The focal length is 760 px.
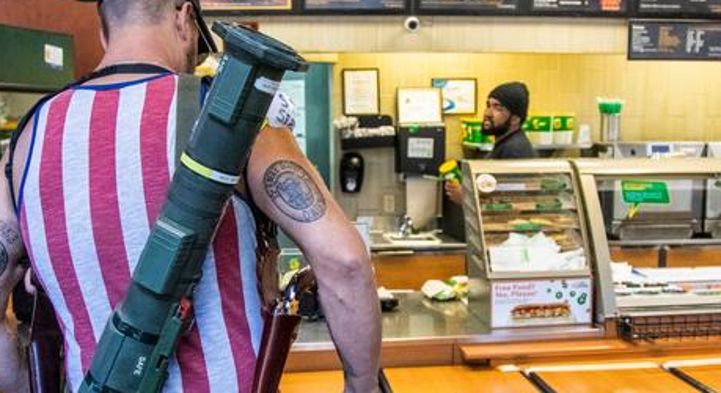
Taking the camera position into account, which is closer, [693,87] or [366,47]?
[366,47]

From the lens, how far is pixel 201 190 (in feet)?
3.73

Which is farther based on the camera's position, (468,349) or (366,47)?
(366,47)

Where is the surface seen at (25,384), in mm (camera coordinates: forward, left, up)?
(1623, 714, -401)

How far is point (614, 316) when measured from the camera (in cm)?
282

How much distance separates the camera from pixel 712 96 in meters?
6.14

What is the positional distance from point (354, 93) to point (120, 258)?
4.51m

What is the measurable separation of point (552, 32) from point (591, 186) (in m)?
2.07

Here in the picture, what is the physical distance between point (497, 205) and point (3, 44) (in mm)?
2986

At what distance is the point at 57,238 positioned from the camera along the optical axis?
1.29 m

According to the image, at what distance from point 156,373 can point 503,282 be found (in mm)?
1823

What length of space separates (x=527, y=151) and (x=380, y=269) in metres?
1.26

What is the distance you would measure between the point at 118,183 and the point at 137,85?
171mm

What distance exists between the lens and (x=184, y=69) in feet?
4.86

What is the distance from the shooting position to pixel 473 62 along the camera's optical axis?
5.83 metres

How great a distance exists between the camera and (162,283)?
3.82 ft

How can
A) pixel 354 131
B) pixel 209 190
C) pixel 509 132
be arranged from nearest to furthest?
pixel 209 190 < pixel 509 132 < pixel 354 131

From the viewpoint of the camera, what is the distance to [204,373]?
130 centimetres

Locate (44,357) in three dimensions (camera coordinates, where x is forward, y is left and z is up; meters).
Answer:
(1.44, 0.60, -0.31)

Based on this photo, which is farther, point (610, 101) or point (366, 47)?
point (610, 101)

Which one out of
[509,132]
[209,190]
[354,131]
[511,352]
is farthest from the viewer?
[354,131]

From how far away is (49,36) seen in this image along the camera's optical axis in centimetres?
461

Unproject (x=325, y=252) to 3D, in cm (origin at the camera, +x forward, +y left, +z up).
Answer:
(130, 6, -10)
